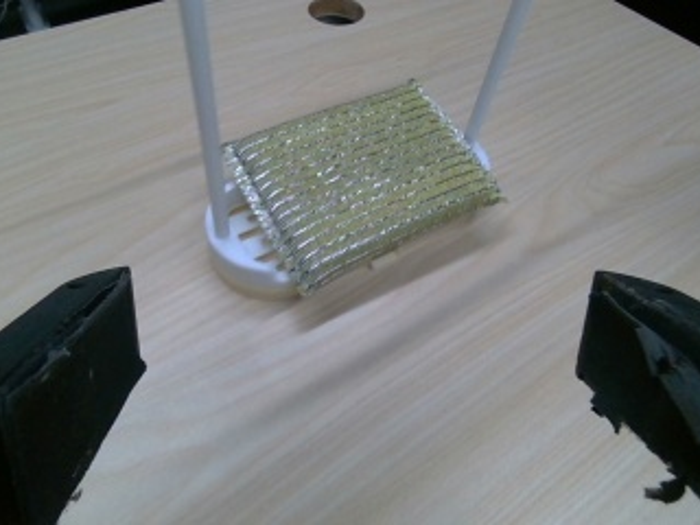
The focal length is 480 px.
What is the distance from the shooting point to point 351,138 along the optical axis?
25.7 centimetres

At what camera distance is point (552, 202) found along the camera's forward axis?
30.7cm

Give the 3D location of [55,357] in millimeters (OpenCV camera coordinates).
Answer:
(-41, 13, 63)

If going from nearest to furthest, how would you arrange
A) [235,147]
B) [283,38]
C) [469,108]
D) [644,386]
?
[644,386], [235,147], [469,108], [283,38]

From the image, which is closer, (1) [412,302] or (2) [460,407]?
(2) [460,407]

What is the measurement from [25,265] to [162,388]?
0.107m

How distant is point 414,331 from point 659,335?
16.8 centimetres

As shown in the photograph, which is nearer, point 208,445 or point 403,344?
point 208,445

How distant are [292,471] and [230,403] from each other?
4.0 cm

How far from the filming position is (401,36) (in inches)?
15.87

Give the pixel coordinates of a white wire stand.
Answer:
(204,103)

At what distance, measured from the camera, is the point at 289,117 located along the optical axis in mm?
328

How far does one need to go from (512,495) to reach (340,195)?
0.508 feet

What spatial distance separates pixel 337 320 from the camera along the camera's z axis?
24.2 centimetres

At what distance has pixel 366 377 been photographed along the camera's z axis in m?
0.226

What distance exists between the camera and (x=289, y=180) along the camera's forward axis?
238 mm

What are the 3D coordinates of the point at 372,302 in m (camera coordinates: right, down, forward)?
(0.011, 0.021, 0.250)

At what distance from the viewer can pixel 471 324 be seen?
0.249 metres
